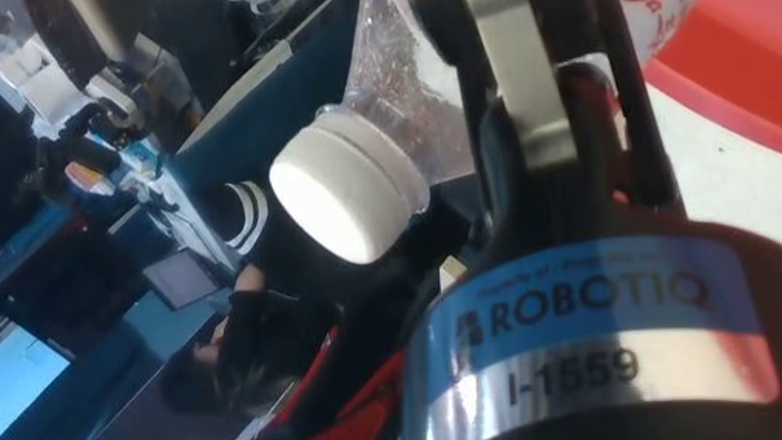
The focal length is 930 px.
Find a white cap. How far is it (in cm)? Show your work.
Position in the image: (344, 181)
Opposite edges: (297, 134), (399, 235)
Size in pixels = √((399 − 297)² + (235 − 134)²) = 144 px
Physical size ≈ 3.5 cm
Depth = focal length × physical size / size in pixels = 930 × 3.5 / 144 = 22.6 cm
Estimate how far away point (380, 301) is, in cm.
268.4
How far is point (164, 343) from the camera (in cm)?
438.2
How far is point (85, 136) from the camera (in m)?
2.07
